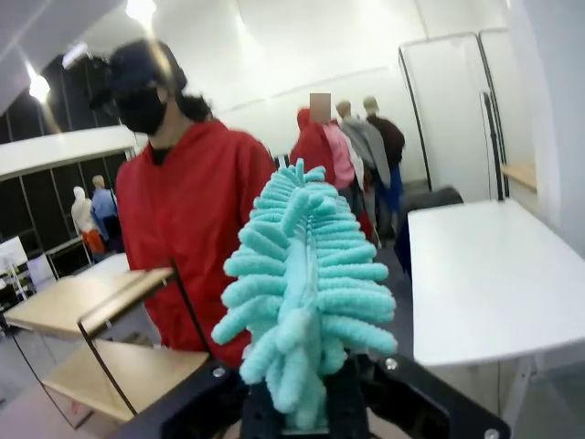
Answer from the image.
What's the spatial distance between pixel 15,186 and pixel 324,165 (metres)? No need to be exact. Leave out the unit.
6.5
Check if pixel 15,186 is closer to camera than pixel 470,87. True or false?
False.
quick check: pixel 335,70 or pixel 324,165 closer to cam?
pixel 324,165
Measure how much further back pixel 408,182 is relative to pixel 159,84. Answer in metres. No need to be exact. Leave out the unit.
5.2
